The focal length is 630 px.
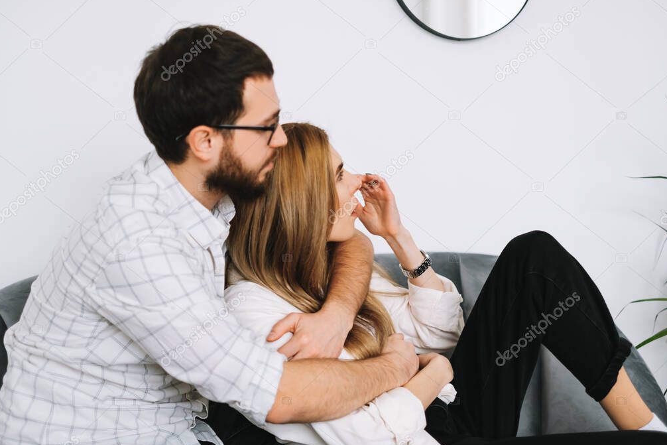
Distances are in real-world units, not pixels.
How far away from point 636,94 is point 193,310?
6.17 feet

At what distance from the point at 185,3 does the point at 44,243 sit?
848 mm

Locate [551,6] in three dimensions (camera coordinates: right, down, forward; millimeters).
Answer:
(751, -743, 2151)

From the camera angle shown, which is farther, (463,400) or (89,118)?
(89,118)

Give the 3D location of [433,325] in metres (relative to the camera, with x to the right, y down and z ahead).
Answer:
(0.26, 0.27, 1.64)

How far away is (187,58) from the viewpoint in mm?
1162

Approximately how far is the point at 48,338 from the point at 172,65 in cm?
56

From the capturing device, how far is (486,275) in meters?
1.91

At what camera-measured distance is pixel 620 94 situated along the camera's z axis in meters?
2.24

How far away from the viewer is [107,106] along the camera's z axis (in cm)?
190

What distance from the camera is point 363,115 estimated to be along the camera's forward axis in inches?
82.9

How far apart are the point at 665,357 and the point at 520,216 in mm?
862

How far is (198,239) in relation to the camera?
1.24m

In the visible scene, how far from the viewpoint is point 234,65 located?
3.81ft

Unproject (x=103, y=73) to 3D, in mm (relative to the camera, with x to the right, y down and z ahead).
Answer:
(-691, -446, 1881)

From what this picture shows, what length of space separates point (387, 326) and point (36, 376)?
2.61 ft

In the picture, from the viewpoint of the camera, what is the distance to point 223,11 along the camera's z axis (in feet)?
6.40

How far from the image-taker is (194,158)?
4.01 ft

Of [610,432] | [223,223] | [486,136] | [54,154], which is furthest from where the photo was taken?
[486,136]

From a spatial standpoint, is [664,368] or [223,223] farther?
[664,368]

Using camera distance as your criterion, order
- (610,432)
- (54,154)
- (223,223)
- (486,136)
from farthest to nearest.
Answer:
(486,136)
(54,154)
(223,223)
(610,432)

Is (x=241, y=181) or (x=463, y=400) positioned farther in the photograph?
(x=463, y=400)

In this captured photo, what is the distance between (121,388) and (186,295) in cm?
30
